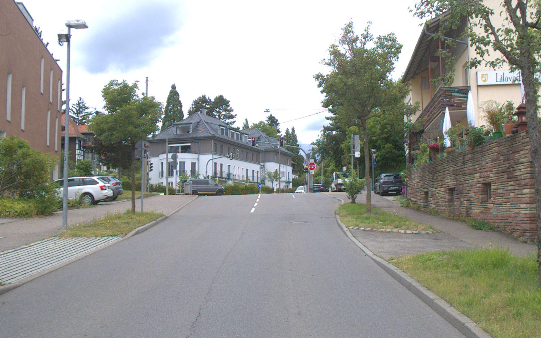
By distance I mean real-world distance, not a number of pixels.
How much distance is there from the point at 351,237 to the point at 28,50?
2769 cm

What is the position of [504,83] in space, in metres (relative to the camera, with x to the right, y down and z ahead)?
(10.67, -3.69, 23.95)

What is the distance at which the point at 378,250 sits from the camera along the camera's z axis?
1072cm

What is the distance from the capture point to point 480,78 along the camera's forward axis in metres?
24.2

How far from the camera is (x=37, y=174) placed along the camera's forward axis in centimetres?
2044

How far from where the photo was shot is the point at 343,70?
59.4 feet

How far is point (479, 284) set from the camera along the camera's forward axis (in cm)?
640

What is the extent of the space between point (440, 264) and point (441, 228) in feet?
24.3

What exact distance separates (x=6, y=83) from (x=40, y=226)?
1479 cm

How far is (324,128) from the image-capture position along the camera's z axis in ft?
230

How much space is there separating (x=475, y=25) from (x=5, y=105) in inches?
1072

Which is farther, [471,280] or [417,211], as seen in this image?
[417,211]

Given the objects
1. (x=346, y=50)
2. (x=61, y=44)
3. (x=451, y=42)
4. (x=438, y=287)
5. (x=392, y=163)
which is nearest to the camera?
(x=438, y=287)

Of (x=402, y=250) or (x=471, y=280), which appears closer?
(x=471, y=280)

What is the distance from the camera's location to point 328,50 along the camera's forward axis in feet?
59.9

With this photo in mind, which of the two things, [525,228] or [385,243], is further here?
[525,228]

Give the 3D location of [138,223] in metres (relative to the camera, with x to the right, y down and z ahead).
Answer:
(-4.12, 1.62, 16.72)

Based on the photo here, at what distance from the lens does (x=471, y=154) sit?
17.0 m

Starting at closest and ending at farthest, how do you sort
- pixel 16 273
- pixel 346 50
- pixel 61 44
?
pixel 16 273
pixel 61 44
pixel 346 50

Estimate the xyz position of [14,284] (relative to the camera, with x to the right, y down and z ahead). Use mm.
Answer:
(-3700, 1600, 7788)

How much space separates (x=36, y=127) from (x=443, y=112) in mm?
25945

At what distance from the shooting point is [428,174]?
2166 cm

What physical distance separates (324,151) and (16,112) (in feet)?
153
